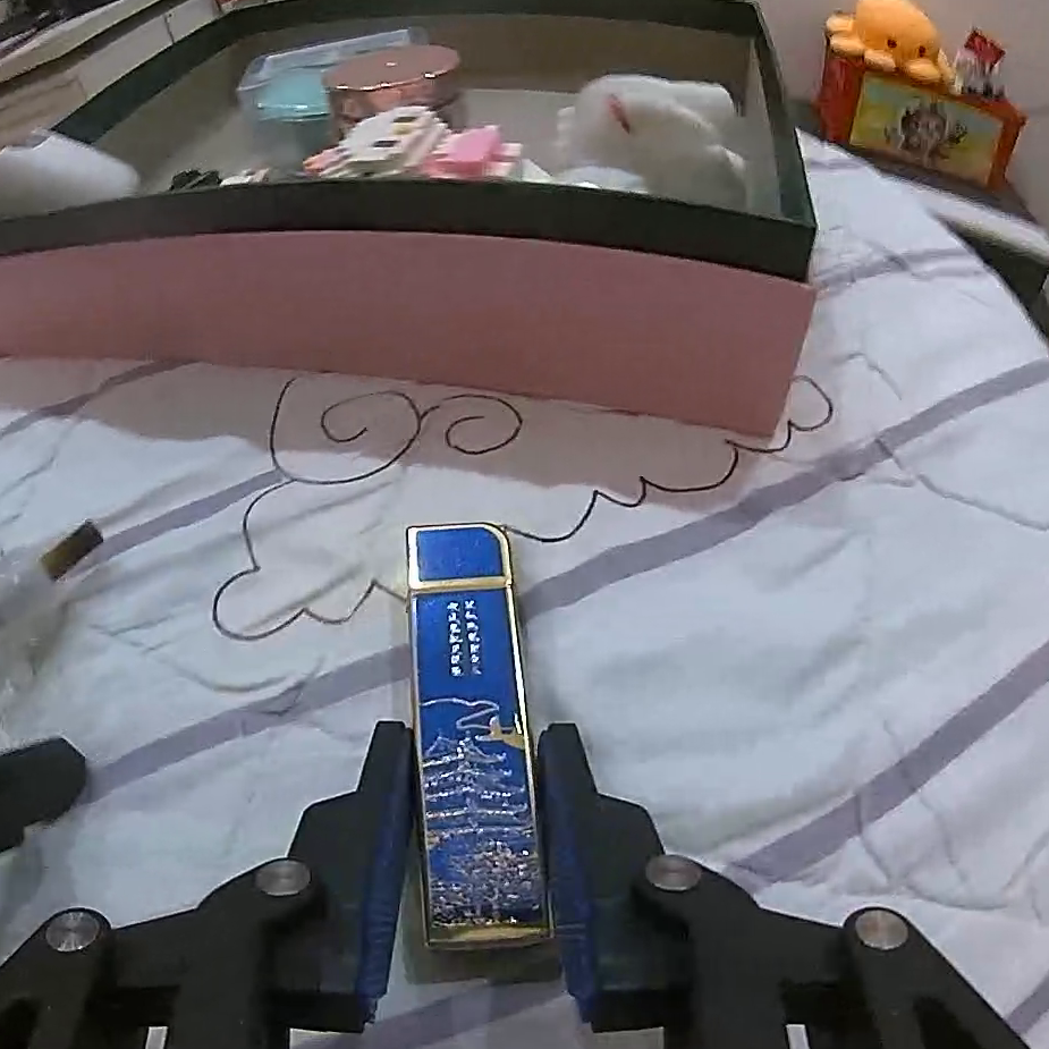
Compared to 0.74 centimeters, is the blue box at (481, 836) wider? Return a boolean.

True

